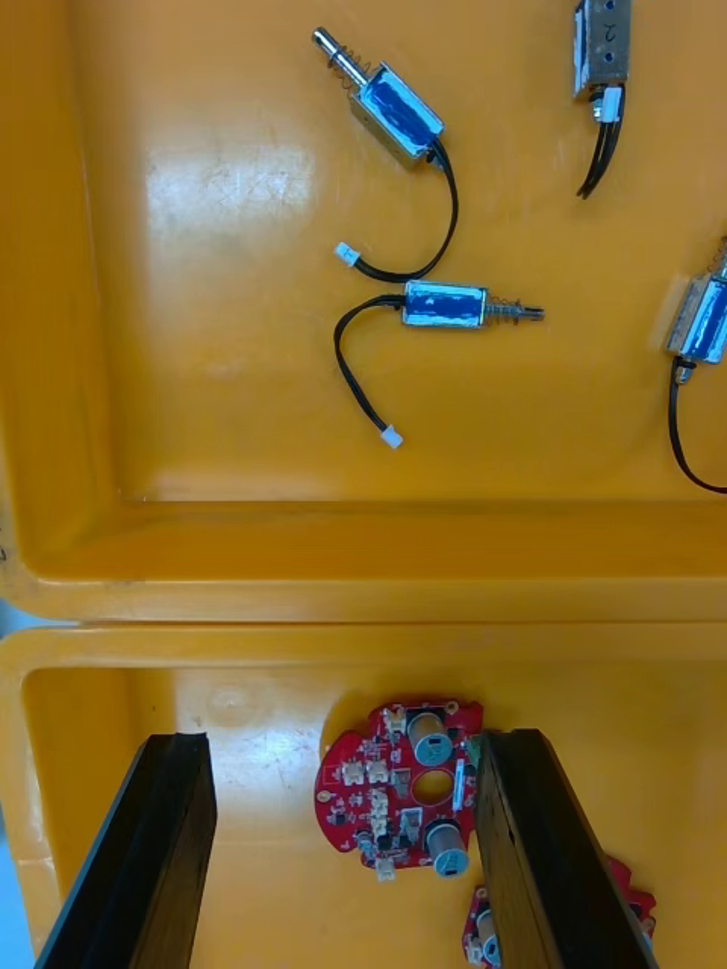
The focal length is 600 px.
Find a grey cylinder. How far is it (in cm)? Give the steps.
Pixel: (430, 742)
Endpoints: (417, 716), (440, 765)
Apparent size = √((440 - 417)² + (765 - 716)²) = 54 px
Real size ≈ 2.1 cm
Distance = focal length · real size / apparent size = 600 · 2.1 / 54 = 23.3 cm
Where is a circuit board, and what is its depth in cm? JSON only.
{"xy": [371, 795], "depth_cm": 26.2}
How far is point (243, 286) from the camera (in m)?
0.225
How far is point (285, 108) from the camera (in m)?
0.210
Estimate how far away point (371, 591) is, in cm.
18.6
